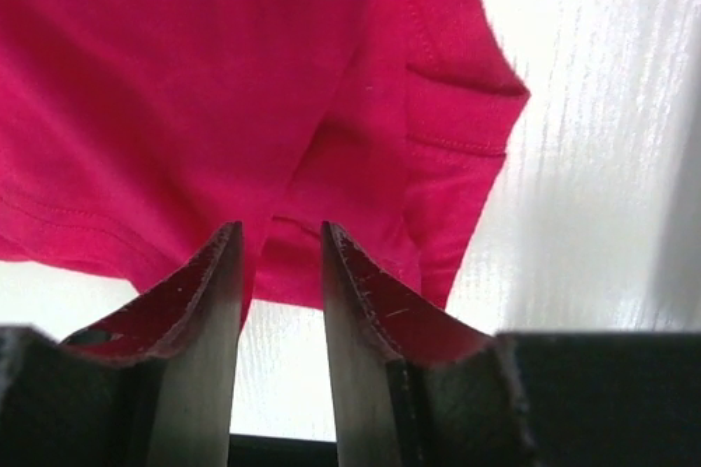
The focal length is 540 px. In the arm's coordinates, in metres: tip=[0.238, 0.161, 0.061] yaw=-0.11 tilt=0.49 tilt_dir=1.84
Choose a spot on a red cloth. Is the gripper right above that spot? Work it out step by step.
Red cloth: pixel (115, 44)
Where the gripper would land: (295, 175)
Error right in the image ≈ -0.059 m
Error up in the image ≈ 0.041 m
Image right, in the arm's axes = (cos(yaw), sin(yaw)) = (cos(-0.11), sin(-0.11)) = (0.994, -0.110)
Image up, in the arm's axes = (-sin(yaw), cos(yaw)) = (0.110, 0.994)
Move = error right · image right + error up · image up = -0.059 · (0.994, -0.110) + 0.041 · (0.110, 0.994) = (-0.054, 0.047) m
Goal = tip + move = (0.238, 0.161) + (-0.054, 0.047) = (0.184, 0.208) m
Distance to move = √((-0.054)² + 0.047²) = 0.072 m
Lined up (within 0.02 m)? 0.072 ≥ 0.02, so no
